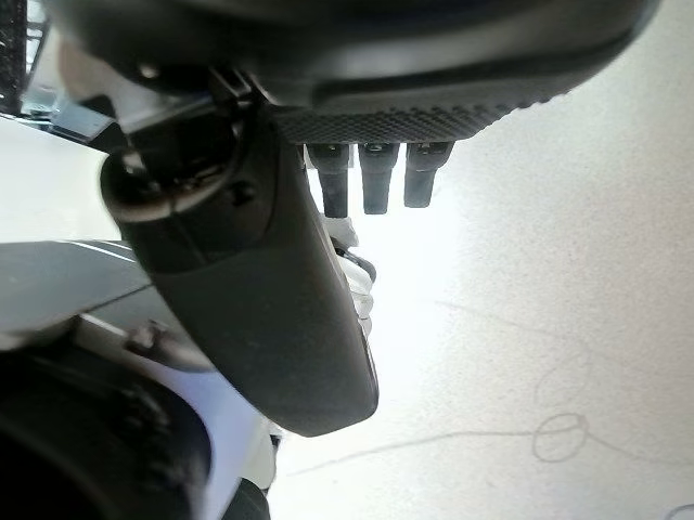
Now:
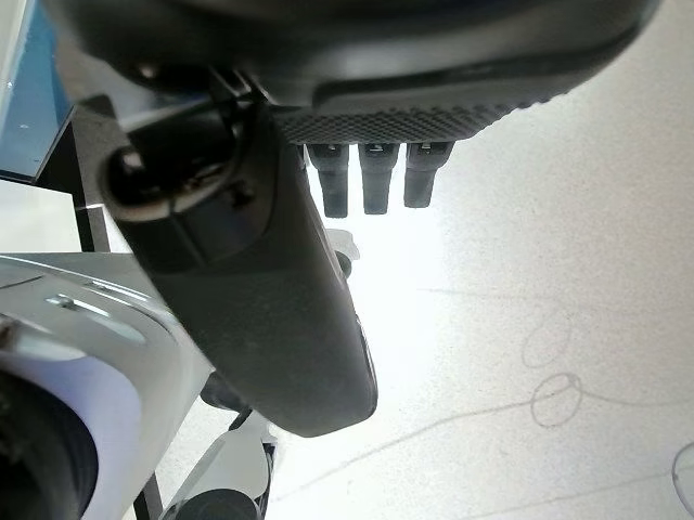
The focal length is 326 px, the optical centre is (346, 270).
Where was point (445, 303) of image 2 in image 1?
[461, 328]
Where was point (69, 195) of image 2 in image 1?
hidden
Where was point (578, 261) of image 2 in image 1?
[603, 312]
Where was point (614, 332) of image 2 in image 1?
[624, 388]
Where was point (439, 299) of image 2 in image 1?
[456, 323]
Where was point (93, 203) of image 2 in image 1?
hidden
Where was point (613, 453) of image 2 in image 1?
[597, 504]
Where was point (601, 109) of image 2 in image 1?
[657, 165]
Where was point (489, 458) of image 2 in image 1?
[475, 486]
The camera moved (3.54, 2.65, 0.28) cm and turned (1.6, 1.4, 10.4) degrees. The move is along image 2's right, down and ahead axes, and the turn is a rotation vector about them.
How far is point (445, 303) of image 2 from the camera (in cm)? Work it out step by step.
Same point in image 1: (461, 328)
Lens distortion: small
Corrected for the turn = (461, 328) rotated by (-1.6, -1.4, -10.4) degrees = (462, 316)
Shift in x = 462 - 445 = 17 px
Pixels from centre = 462 - 346 = 116 px
Depth = (focal length × move right - pixels from centre × move ahead) / shift = (326 × 3.54 - 116 × 0.28) / 17 = (1154.04 - 32.48) / 17 = 1121.56 / 17 = 66.0 cm
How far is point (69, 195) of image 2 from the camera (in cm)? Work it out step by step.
Same point in image 1: hidden, so can't triangulate
Depth by eye ≈ 59.6 cm
